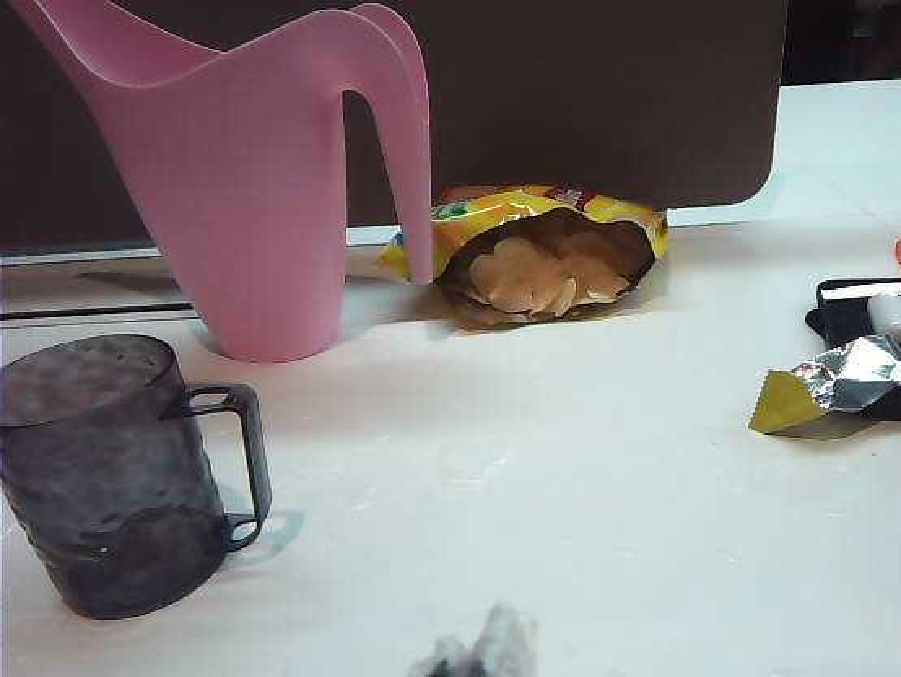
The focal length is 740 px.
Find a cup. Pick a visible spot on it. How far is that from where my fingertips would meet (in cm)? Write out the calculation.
Where the fingertips would meet: at (460, 676), depth ≈ 9.6 cm
Cup: at (109, 489), depth ≈ 28.6 cm
Forward = object depth - fingertip depth = 28.6 - 9.6 = 19.0 cm
Right of the fingertips ≈ -15.3 cm
Down from the fingertips ≈ 0.2 cm
Straight-line distance = √(forward² + right² + down²) = √(19.0² + (-15.3)² + 0.2²) = 24.4 cm
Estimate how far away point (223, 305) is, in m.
0.485
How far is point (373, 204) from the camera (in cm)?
68.3
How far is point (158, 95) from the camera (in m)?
0.402
